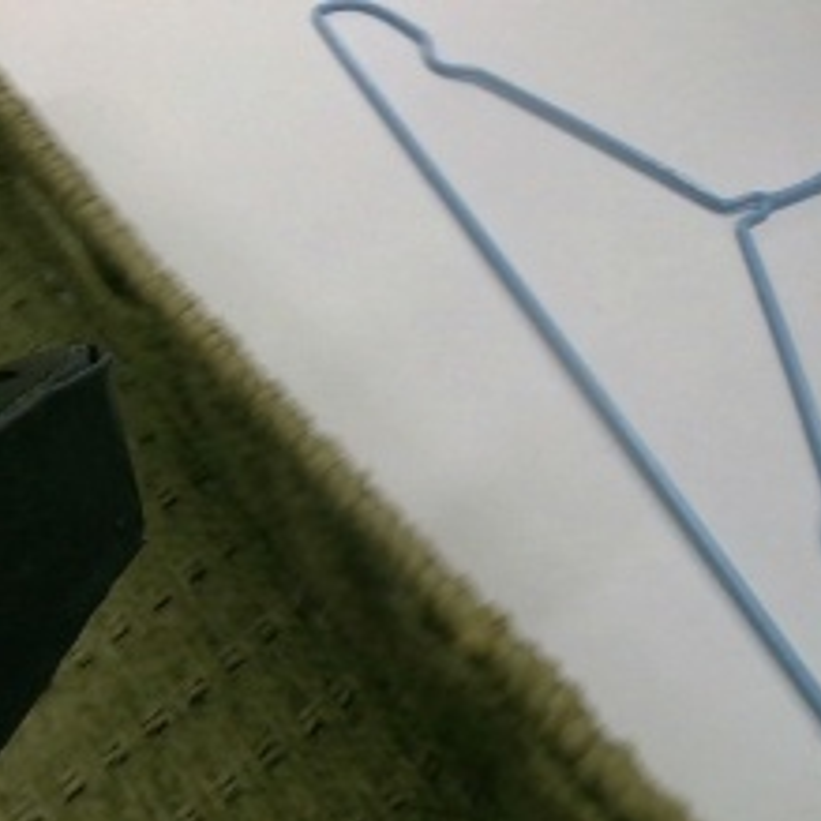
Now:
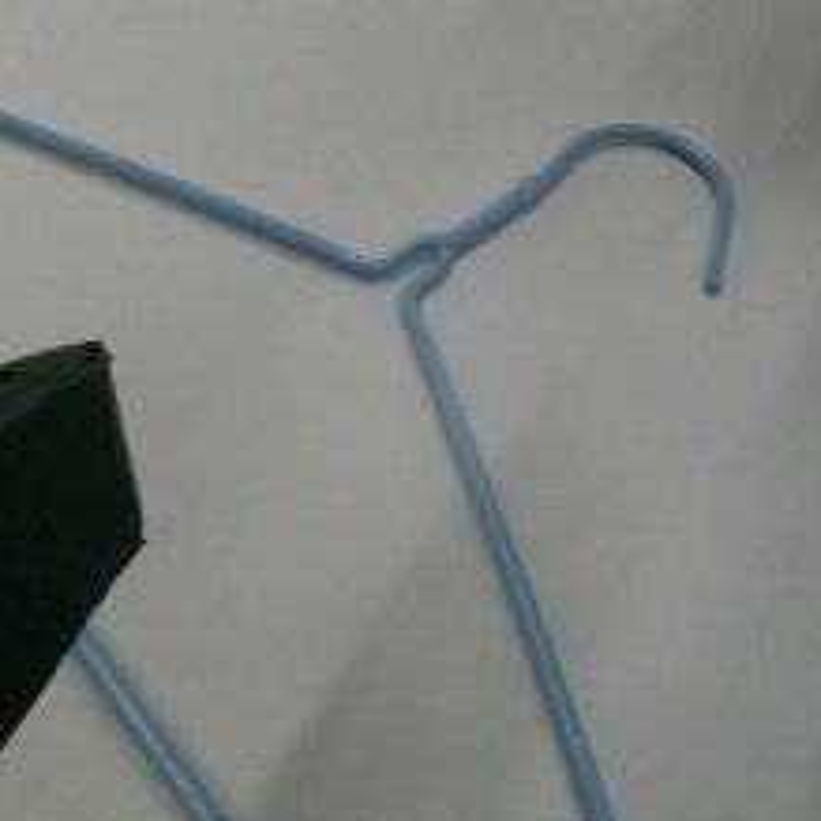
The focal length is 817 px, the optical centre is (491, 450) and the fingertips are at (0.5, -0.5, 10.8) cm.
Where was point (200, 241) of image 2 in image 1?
[619, 175]
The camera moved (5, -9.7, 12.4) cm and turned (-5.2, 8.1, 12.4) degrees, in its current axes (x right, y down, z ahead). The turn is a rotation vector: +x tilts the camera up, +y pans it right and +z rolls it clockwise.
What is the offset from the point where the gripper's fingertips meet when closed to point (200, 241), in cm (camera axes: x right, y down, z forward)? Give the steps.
Same point in image 1: (619, 175)
Lens distortion: small
Corrected for the turn = (619, 175) rotated by (5.2, -8.1, -12.4) degrees = (434, 83)
Parallax in x = 434 - 200 = 234 px
Pixels from centre = 434 - 491 = -57 px
Depth = (focal length × move right - pixels from centre × move ahead) / parallax = (817 × 5 - (-57) × 12.4) / 234 = (4085 - (-706.8)) / 234 = 4791.8 / 234 = 20.5 cm
Right of the camera = (x - centre x) × depth / focal length = (200 - 491) × 20.5 / 817 = -7.3 cm
Down from the camera = (y - centre y) × depth / focal length = (241 - 450) × 20.5 / 817 = -5.2 cm
Offset = (right, down, depth) - fingertips = (-7.3, -5.2, 20.5) - (0.5, -0.5, 10.8) = (-7.8, -4.7, 9.7) cm
Would the fingertips close on that exact spot? no
